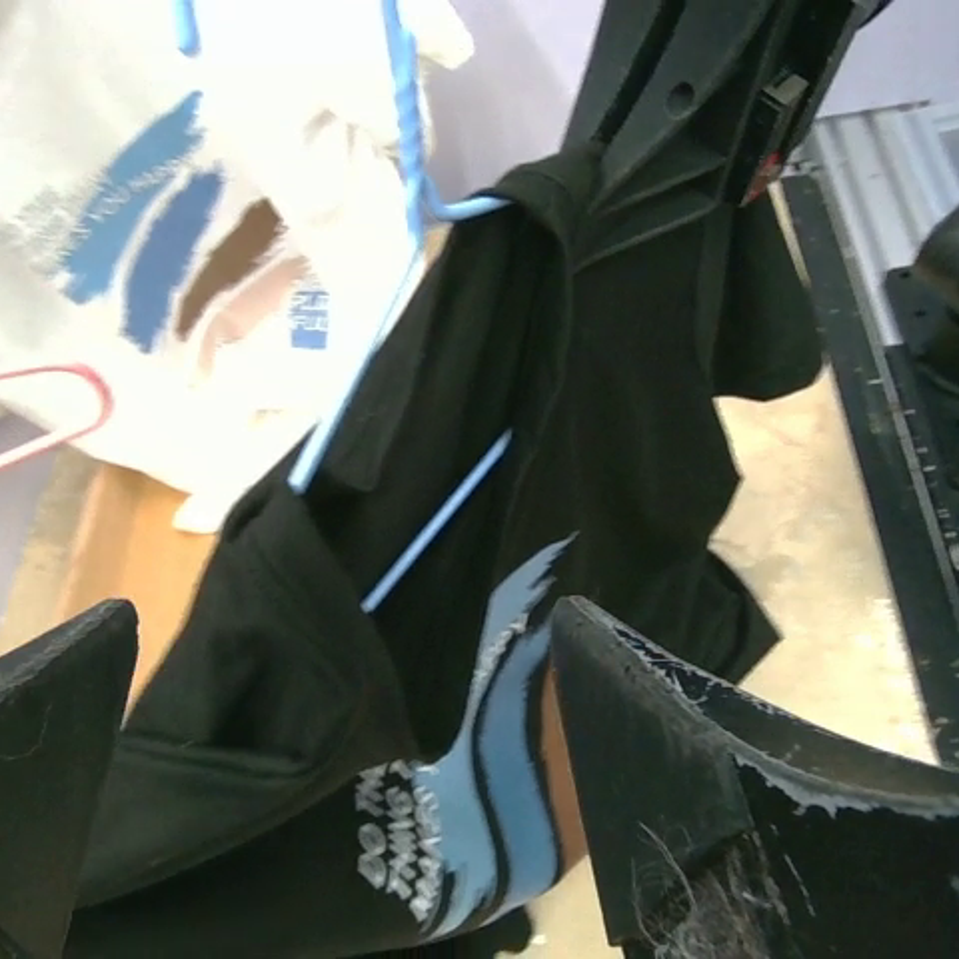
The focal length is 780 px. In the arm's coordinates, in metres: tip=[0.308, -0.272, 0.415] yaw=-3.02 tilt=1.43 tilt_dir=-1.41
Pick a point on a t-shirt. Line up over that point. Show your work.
T-shirt: pixel (332, 844)
Spot straight below the gripper: (548, 860)
Gap right in the image ≈ -0.067 m
Gap up in the image ≈ -0.010 m, ignoring height (the point only appears above the landing spot because of the viewpoint)
Image right, in the arm's axes = (cos(yaw), sin(yaw)) = (cos(-3.02), sin(-3.02)) = (-0.993, -0.121)
Image up, in the arm's axes = (-sin(yaw), cos(yaw)) = (0.121, -0.993)
Move = gap right × image right + gap up × image up = -0.067 × (-0.993, -0.121) + (-0.010) × (0.121, -0.993) = (0.065, 0.018) m
Target = tip + move = (0.308, -0.272) + (0.065, 0.018) = (0.373, -0.254) m
Length of the move = √(0.065² + 0.018²) = 0.067 m
Already lined up (within 0.02 m)? 0.067 ≥ 0.02, so no
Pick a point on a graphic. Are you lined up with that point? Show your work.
Graphic: pixel (458, 838)
Spot straight below the gripper: (548, 860)
Gap right in the image ≈ -0.032 m
Gap up in the image ≈ 0.001 m
Image right, in the arm's axes = (cos(yaw), sin(yaw)) = (cos(-3.02), sin(-3.02)) = (-0.993, -0.121)
Image up, in the arm's axes = (-sin(yaw), cos(yaw)) = (0.121, -0.993)
Move = gap right × image right + gap up × image up = -0.032 × (-0.993, -0.121) + 0.001 × (0.121, -0.993) = (0.032, 0.003) m
Target = tip + move = (0.308, -0.272) + (0.032, 0.003) = (0.340, -0.269) m
Length of the move = √(0.032² + 0.003²) = 0.032 m
Lined up (within 0.02 m)? 0.032 ≥ 0.02, so no
